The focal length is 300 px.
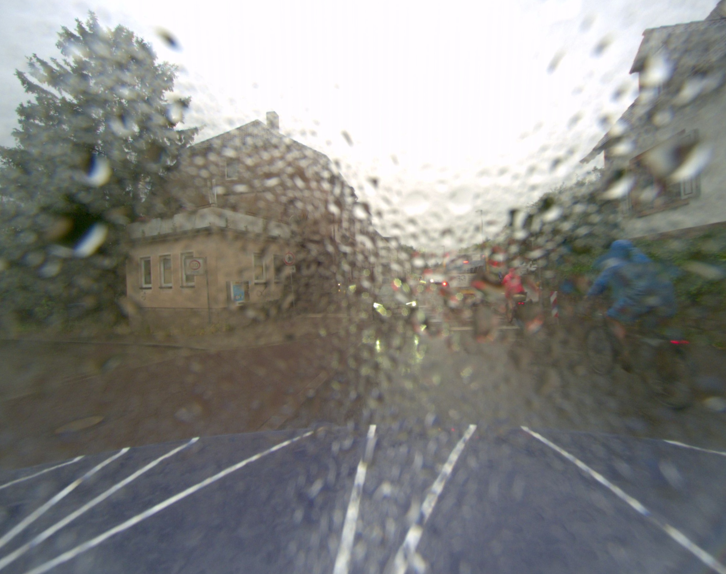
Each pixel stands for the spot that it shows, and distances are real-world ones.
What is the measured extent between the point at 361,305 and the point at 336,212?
587cm

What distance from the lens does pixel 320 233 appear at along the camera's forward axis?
16516mm

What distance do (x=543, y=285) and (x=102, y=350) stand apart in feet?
56.9

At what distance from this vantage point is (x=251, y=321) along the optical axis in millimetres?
13135

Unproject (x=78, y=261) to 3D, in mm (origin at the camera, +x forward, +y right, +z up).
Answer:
(14273, -13240, 1221)

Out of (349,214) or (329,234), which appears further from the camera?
(349,214)

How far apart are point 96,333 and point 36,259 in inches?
163

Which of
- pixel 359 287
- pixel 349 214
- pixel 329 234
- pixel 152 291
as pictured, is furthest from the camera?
pixel 359 287

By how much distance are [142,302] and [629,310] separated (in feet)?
54.6

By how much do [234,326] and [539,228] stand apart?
13667mm

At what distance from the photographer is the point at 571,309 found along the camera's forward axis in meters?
10.4

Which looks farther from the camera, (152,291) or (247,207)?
(247,207)

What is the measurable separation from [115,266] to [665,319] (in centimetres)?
1909

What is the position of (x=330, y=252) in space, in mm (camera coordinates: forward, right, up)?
(16038, -1720, 1864)

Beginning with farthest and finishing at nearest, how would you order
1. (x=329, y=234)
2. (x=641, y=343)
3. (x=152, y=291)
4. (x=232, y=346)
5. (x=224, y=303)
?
(x=329, y=234)
(x=152, y=291)
(x=224, y=303)
(x=232, y=346)
(x=641, y=343)

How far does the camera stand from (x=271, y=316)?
14322 mm

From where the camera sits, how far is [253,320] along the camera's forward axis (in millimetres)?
13194

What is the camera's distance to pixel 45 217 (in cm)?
1315

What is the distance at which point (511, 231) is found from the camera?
42.3ft

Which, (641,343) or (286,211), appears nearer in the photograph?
(641,343)

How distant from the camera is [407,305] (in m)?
11.2

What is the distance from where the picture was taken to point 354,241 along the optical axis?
72.4ft

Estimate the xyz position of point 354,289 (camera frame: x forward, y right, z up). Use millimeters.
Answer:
(21287, -603, -142)
